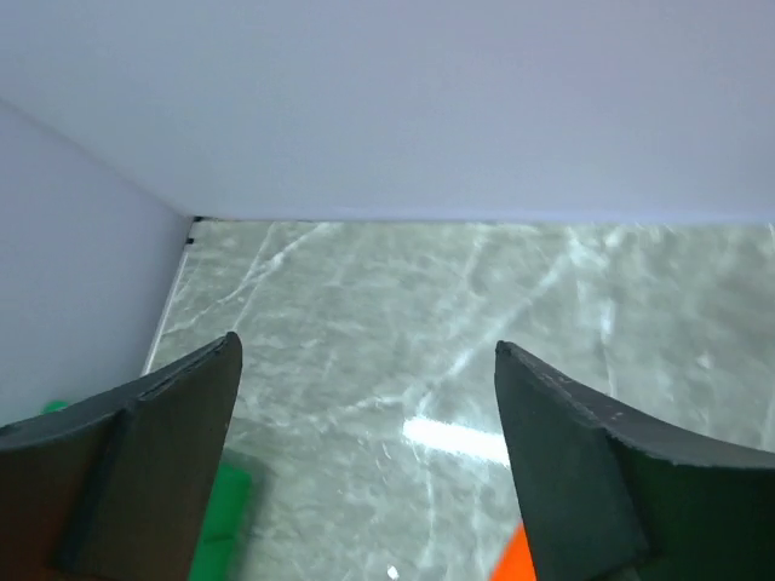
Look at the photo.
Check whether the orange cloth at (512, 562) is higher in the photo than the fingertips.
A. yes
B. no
B. no
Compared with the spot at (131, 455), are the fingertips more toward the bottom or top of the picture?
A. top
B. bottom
A. top
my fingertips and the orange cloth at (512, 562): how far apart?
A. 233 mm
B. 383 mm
A. 233 mm
